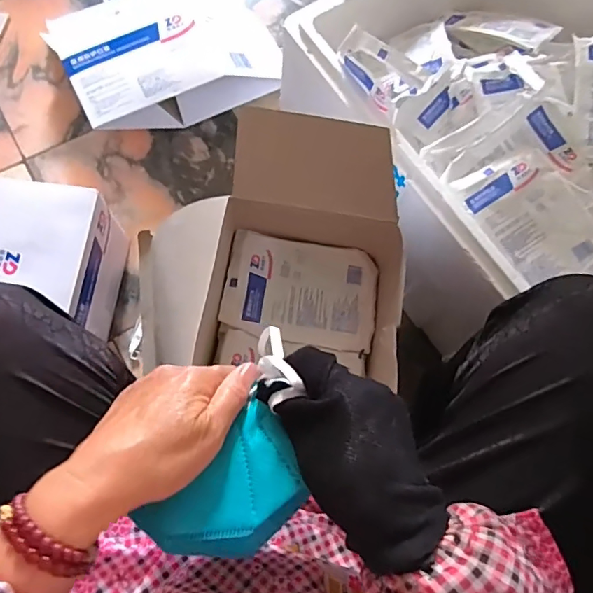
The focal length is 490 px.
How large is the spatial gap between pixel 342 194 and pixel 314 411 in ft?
0.976

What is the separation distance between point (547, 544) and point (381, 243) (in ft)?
1.213

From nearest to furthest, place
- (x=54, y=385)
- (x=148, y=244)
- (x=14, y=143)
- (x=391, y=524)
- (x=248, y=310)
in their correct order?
1. (x=391, y=524)
2. (x=54, y=385)
3. (x=248, y=310)
4. (x=148, y=244)
5. (x=14, y=143)

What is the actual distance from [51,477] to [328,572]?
0.691ft

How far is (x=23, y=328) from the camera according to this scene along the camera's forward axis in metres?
0.393

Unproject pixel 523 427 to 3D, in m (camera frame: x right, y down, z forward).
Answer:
(0.186, 0.107, 0.410)

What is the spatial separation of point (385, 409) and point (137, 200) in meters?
0.746

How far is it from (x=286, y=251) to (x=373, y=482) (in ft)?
1.242

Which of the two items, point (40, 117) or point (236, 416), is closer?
point (236, 416)

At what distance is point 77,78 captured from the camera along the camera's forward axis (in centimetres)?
84.1

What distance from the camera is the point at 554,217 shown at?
1.984 feet

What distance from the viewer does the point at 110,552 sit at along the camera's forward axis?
1.212ft

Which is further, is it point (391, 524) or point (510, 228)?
point (510, 228)

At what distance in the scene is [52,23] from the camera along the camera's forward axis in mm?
962

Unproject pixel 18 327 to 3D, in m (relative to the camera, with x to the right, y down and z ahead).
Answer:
(-0.228, 0.025, 0.392)

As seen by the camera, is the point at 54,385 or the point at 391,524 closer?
the point at 391,524

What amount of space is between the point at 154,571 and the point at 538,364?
353mm

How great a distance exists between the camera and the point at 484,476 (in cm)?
41.4

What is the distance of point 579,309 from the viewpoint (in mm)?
416

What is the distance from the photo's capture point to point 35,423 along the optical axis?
0.380m

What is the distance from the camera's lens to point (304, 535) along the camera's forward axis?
0.414 meters

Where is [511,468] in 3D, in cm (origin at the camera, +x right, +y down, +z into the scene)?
(17.4, 13.9, 40.6)

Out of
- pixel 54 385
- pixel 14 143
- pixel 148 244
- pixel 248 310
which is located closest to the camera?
pixel 54 385
